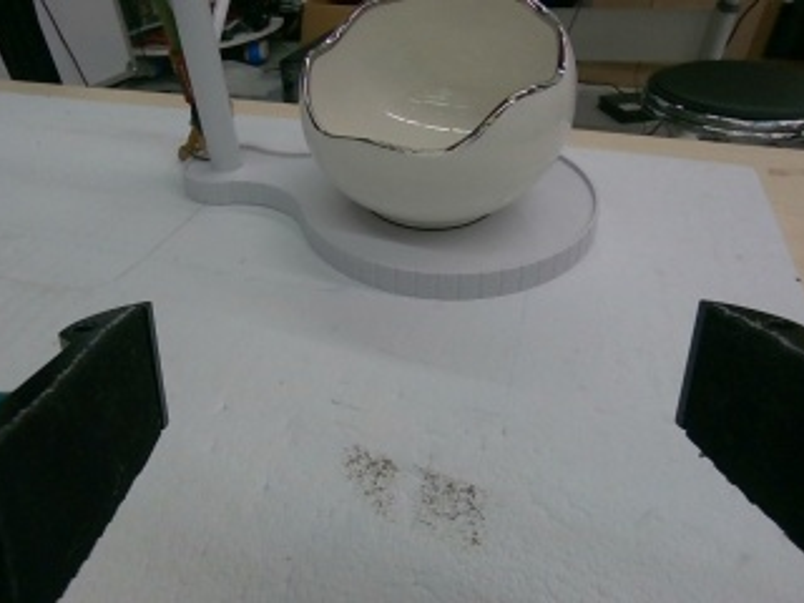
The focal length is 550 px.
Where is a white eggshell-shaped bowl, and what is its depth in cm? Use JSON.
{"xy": [440, 76], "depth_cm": 30.2}
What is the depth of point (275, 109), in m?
0.519
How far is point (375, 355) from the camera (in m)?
0.236
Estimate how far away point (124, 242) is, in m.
0.316
